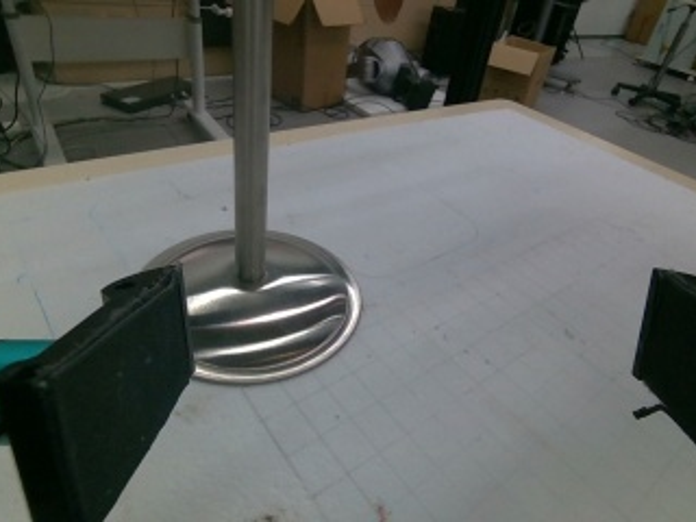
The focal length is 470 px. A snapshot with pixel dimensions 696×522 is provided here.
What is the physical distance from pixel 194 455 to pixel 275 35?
231.8 cm

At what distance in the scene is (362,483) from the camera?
224 millimetres

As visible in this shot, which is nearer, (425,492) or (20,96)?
(425,492)

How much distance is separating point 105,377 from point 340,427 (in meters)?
0.199

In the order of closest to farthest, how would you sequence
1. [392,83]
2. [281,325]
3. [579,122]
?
[281,325] < [392,83] < [579,122]

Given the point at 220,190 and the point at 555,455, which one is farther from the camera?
the point at 220,190

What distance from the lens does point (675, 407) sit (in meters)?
0.080

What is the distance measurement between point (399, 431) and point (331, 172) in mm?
295

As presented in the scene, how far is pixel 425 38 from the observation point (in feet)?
10.337

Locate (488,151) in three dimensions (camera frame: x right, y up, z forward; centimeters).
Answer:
(17.4, 13.6, 57.8)

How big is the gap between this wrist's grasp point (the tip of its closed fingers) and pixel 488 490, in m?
0.165

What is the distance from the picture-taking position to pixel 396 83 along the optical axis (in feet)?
8.259

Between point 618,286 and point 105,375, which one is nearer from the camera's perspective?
point 105,375

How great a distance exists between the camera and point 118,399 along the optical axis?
6.6 centimetres

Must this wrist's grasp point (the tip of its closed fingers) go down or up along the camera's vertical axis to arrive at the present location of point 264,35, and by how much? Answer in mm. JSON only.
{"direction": "up", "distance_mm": 113}

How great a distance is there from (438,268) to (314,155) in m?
0.209

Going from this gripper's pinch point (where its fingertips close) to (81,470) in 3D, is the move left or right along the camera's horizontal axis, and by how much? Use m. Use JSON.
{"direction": "left", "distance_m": 0.046}

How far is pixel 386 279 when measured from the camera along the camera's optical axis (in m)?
0.350

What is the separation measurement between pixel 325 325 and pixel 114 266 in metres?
0.152

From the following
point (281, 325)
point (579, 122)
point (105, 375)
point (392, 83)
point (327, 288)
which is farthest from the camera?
point (579, 122)

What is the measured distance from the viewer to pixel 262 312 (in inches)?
11.81

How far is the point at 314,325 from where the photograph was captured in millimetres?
298

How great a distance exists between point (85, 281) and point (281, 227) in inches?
5.73

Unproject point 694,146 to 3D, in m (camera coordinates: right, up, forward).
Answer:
(2.104, 0.693, 2.762)

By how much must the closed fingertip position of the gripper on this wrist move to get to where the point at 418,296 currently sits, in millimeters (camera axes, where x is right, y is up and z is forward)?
(37, -18, 226)

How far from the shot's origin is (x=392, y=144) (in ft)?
1.825

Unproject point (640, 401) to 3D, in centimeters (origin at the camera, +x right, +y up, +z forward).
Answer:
(18.1, -8.7, 28.3)
